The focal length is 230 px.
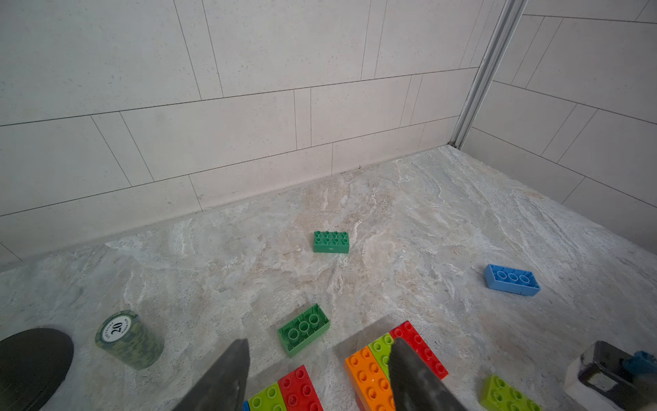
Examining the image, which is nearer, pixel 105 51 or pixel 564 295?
pixel 105 51

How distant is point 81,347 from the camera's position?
0.962 ft

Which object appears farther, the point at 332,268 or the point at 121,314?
the point at 332,268

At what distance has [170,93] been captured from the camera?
1.239 feet

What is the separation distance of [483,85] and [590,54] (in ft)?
0.66

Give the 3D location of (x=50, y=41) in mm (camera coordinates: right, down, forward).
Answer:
(-349, -212, 298)

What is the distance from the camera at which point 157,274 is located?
0.37m

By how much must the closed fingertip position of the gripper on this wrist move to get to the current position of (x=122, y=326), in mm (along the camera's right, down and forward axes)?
(-214, 63, 153)

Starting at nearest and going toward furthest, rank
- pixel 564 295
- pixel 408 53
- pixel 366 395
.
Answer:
pixel 366 395, pixel 564 295, pixel 408 53

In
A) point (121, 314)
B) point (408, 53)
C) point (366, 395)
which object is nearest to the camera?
point (366, 395)

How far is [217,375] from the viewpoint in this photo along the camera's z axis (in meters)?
0.07

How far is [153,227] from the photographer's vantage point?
1.524ft

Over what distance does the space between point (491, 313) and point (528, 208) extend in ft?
1.00

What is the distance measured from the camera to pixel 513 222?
471 mm

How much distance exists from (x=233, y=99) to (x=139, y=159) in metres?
0.19

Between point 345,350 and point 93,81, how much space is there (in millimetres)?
498

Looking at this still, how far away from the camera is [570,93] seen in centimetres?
51.9

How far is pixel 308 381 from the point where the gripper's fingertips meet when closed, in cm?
18.4

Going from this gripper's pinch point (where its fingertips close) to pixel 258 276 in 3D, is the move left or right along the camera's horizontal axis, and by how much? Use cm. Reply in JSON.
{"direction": "left", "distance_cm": 10.0}

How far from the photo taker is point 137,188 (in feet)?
1.41

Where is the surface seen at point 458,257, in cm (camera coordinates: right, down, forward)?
(24.4, 7.0, 40.3)

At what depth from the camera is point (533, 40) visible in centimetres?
55.0

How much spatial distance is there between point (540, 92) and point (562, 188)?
0.743ft

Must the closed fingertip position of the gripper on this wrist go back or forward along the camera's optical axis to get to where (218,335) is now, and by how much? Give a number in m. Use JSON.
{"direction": "forward", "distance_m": 0.212}

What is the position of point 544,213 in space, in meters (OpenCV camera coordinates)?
(0.480, -0.004, 0.490)

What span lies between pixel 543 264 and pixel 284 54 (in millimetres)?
573

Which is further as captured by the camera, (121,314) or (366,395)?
(121,314)
